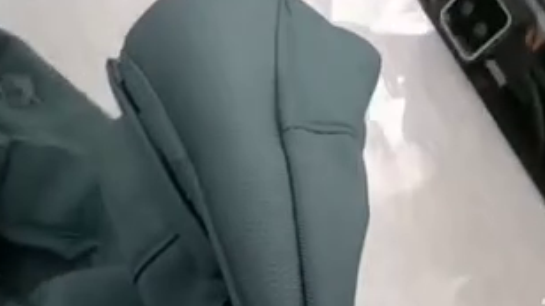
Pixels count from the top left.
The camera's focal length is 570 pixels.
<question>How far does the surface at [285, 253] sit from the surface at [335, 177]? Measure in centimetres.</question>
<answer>Roughly 1.8 cm</answer>
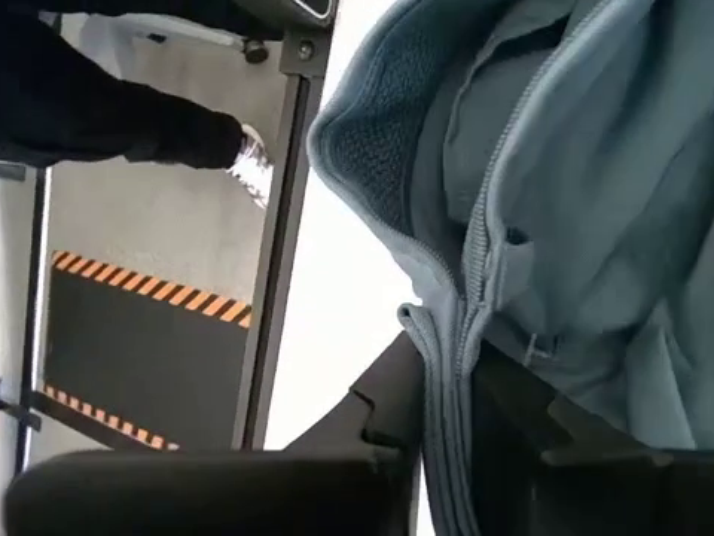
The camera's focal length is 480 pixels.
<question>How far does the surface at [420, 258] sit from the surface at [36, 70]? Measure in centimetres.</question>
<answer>Roughly 85.1 cm</answer>
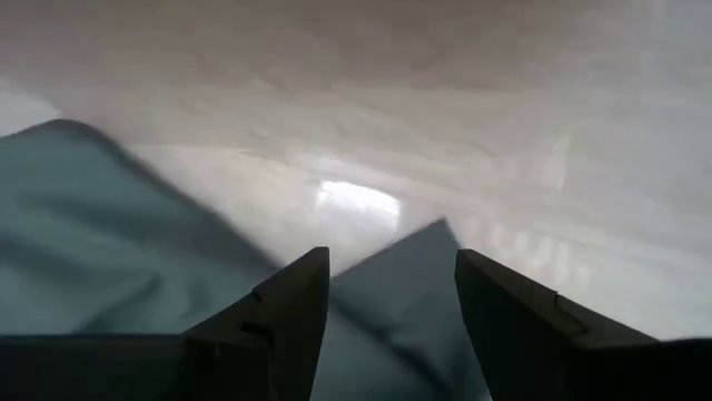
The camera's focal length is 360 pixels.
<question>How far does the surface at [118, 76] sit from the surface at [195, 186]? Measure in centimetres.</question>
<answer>Roughly 8.9 cm</answer>
